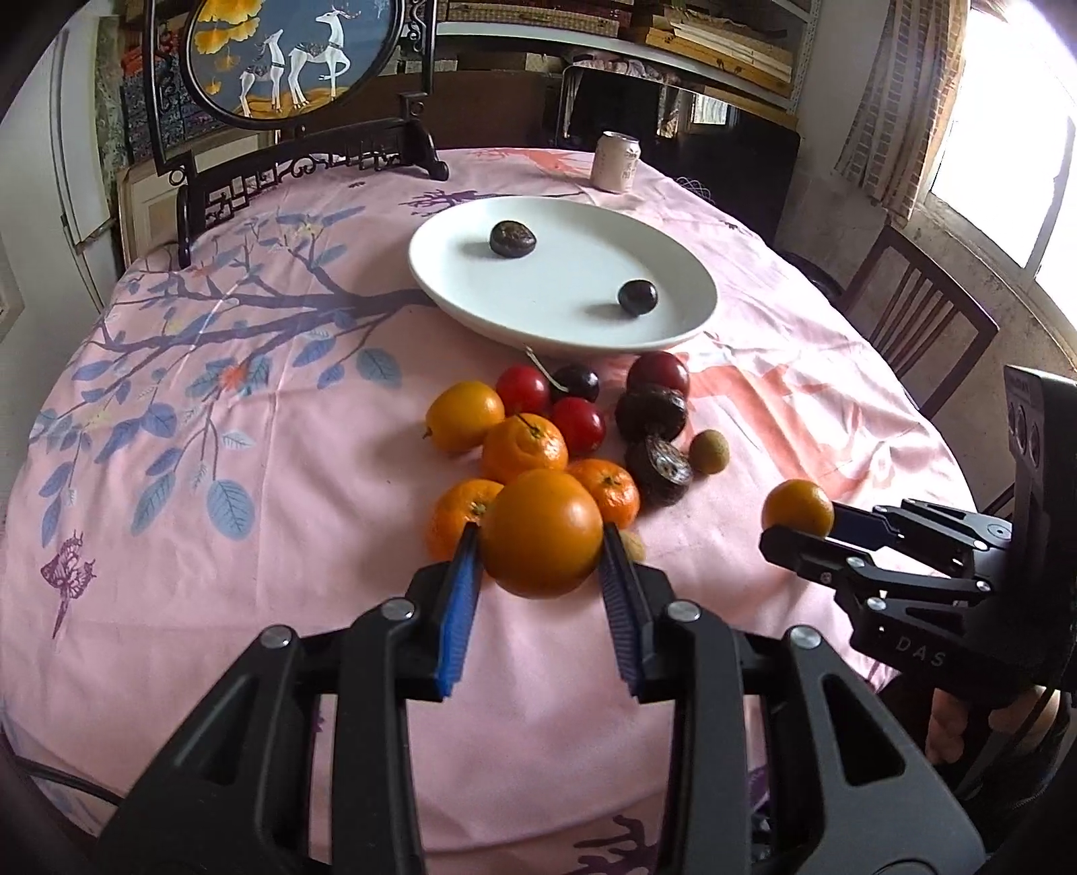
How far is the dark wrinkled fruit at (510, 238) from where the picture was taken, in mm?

about 335 mm

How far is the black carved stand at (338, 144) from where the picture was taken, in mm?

about 427 mm

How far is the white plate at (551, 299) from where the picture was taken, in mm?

about 313 mm

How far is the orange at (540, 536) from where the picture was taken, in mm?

about 103 mm

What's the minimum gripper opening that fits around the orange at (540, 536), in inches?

about 1.4 in

